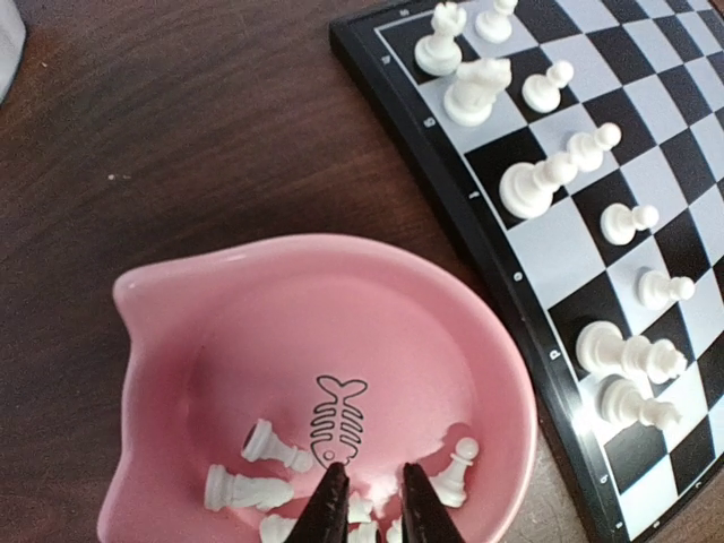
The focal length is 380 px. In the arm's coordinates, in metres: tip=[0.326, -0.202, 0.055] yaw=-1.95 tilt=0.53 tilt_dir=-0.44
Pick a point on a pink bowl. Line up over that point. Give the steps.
Pink bowl: at (339, 283)
Going straight down, the gripper lands at: (373, 441)
Error right in the image ≈ -0.012 m
Error up in the image ≈ 0.055 m
Image right, in the arm's axes = (cos(yaw), sin(yaw)) = (cos(-1.95), sin(-1.95)) = (-0.370, -0.929)
Image up, in the arm's axes = (-sin(yaw), cos(yaw)) = (0.929, -0.370)
Move = error right · image right + error up · image up = -0.012 · (-0.370, -0.929) + 0.055 · (0.929, -0.370) = (0.056, -0.009) m
Target = tip + move = (0.326, -0.202) + (0.056, -0.009) = (0.382, -0.211) m
Length of the move = √(0.056² + (-0.009)²) = 0.057 m
Lined up to begin with (within 0.02 m)? 0.057 ≥ 0.02, so no
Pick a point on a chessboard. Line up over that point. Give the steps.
Chessboard: at (543, 255)
Going straight down, the gripper lands at: (373, 441)
Error right in the image ≈ 0.060 m
Error up in the image ≈ 0.066 m
Image right, in the arm's axes = (cos(yaw), sin(yaw)) = (cos(-1.95), sin(-1.95)) = (-0.370, -0.929)
Image up, in the arm's axes = (-sin(yaw), cos(yaw)) = (0.929, -0.370)
Move = error right · image right + error up · image up = 0.060 · (-0.370, -0.929) + 0.066 · (0.929, -0.370) = (0.039, -0.080) m
Target = tip + move = (0.326, -0.202) + (0.039, -0.080) = (0.365, -0.282) m
Length of the move = √(0.039² + (-0.080)²) = 0.089 m
Lined up to begin with (within 0.02 m)? 0.089 ≥ 0.02, so no
